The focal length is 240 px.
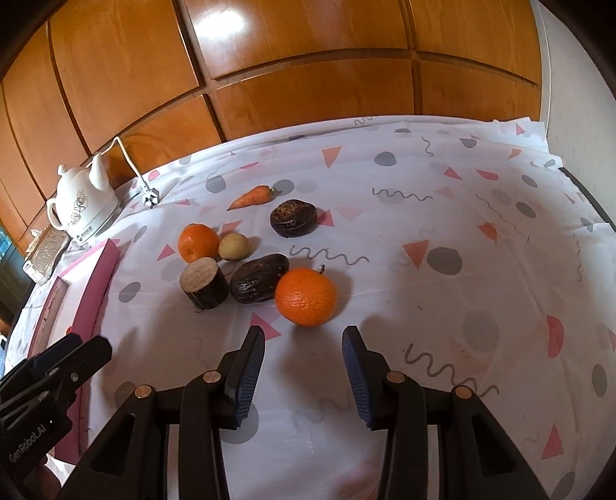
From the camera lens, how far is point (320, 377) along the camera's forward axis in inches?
5.06

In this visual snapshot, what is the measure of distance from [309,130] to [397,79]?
0.198m

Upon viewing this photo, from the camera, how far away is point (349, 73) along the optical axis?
0.993 feet

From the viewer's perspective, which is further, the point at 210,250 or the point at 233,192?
the point at 233,192

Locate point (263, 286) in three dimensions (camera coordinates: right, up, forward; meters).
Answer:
(-0.025, -0.012, 0.153)

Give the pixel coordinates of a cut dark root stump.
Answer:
(203,283)

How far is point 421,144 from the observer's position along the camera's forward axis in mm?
254

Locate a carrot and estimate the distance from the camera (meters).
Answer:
[251,196], 0.262 meters

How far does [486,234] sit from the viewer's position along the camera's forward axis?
0.170m

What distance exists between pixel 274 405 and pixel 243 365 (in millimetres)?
57

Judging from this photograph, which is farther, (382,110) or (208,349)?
(382,110)

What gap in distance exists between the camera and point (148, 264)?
0.769ft

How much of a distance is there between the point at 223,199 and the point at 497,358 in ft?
1.086

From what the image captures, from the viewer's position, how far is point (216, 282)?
169 mm

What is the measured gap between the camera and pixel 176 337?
0.538 ft

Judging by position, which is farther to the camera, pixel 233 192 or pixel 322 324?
pixel 233 192

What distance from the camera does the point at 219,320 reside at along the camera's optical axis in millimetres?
169

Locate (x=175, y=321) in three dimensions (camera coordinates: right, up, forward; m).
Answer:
(-0.106, -0.044, 0.175)

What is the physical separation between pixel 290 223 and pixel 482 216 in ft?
0.637
